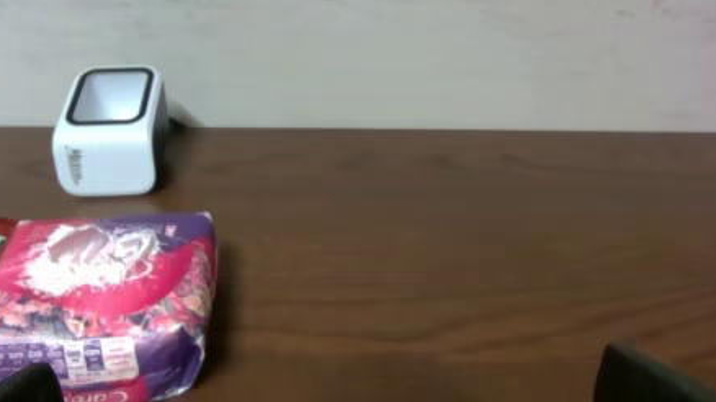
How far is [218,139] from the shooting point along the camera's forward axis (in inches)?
22.98

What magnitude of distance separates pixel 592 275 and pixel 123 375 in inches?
12.63

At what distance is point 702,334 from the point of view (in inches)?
13.65

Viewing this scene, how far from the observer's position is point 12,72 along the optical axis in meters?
0.569

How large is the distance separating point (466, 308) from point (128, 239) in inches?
8.72

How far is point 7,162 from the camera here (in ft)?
1.717

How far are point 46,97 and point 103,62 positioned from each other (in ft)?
0.283

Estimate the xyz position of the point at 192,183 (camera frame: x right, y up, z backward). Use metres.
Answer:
(-0.158, 0.016, -0.493)

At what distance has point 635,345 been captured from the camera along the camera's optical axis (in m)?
0.336

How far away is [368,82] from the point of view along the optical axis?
58.8cm

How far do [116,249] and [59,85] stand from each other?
1.240 ft

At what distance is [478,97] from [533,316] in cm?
31.2

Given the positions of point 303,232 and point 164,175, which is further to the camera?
point 164,175

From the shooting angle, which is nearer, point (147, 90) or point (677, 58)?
point (147, 90)

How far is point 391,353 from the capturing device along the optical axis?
322 mm

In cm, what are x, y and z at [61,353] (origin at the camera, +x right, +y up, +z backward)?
(-14.7, -7.6, -25.0)

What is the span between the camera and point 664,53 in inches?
23.03

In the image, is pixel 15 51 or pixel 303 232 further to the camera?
pixel 15 51

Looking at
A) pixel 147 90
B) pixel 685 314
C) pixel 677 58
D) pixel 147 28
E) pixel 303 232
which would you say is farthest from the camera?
pixel 677 58

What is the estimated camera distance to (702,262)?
0.415m

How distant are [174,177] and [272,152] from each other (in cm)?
10.6

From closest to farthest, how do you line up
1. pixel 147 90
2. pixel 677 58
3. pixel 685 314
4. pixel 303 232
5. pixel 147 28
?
pixel 685 314 < pixel 303 232 < pixel 147 90 < pixel 147 28 < pixel 677 58

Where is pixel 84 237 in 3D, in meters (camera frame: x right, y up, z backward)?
(-0.166, -0.022, -0.307)
